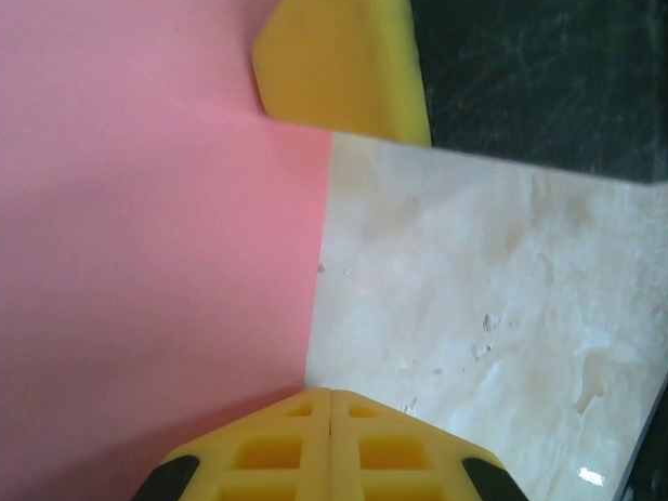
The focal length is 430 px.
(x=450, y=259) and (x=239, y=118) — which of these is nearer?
(x=239, y=118)

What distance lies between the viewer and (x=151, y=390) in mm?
73

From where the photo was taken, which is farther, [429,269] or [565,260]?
[565,260]

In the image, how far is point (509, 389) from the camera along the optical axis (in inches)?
5.97

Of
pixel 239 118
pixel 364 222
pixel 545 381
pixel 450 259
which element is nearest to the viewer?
pixel 239 118

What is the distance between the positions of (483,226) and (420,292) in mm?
38

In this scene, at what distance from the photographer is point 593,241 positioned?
0.202 metres

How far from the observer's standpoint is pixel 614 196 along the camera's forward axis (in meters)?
0.221

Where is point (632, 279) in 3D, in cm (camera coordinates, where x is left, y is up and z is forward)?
(-16.9, -1.7, 24.0)

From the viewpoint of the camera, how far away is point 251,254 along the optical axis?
0.281 feet

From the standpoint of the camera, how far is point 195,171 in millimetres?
78

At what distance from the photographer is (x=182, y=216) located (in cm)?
7.7

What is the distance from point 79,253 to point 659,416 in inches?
13.15

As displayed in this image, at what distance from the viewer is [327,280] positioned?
0.098 m

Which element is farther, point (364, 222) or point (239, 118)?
point (364, 222)

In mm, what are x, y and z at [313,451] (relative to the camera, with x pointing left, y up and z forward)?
(3, -31, 65)

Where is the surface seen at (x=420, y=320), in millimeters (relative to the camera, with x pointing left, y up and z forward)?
(-24, -20, 119)

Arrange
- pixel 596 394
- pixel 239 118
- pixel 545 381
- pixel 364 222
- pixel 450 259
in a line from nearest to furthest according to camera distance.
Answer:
pixel 239 118, pixel 364 222, pixel 450 259, pixel 545 381, pixel 596 394

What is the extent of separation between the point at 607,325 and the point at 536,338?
3.09 inches

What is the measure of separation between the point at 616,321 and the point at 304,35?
0.231m

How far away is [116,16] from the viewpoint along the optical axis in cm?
6.9

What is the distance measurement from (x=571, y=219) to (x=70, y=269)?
18.8 centimetres
